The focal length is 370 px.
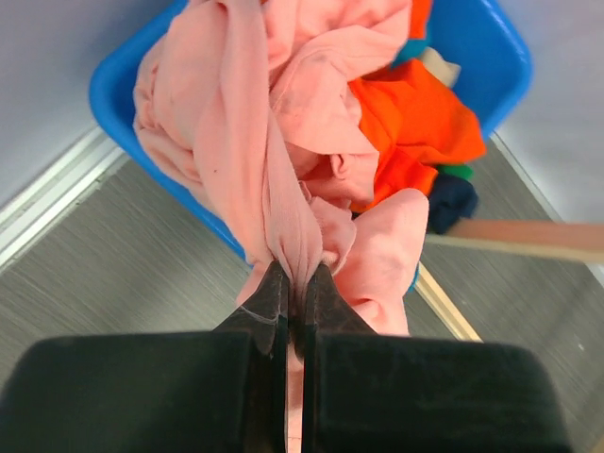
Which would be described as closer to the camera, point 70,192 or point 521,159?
point 70,192

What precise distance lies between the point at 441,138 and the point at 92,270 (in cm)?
40.0

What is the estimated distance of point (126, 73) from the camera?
0.281m

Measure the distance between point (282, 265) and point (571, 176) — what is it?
58.5 cm

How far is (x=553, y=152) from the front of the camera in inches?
20.81

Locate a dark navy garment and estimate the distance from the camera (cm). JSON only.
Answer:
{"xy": [452, 200], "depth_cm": 34.7}

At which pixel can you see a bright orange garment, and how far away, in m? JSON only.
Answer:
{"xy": [415, 117], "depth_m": 0.350}

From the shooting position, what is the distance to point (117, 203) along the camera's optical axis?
1.378 ft

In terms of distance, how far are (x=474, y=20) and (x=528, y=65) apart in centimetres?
8.1

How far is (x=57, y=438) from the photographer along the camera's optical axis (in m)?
0.028

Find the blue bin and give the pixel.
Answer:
(118,92)

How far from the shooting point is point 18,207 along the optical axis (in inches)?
15.45

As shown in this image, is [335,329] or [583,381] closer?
[335,329]

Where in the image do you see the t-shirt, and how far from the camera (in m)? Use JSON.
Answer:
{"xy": [247, 142], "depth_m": 0.135}

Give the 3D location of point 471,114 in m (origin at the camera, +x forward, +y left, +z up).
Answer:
(0.368, -0.170, 0.114)

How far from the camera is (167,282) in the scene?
0.437 m

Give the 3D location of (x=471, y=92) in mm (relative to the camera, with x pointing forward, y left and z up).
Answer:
(435, -201, 160)

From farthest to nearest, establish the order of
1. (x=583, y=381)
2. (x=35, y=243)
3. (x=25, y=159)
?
(x=583, y=381)
(x=35, y=243)
(x=25, y=159)

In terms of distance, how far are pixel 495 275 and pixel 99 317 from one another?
1.827ft

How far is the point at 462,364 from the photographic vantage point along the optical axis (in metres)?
0.032

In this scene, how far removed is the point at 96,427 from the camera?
0.095 ft
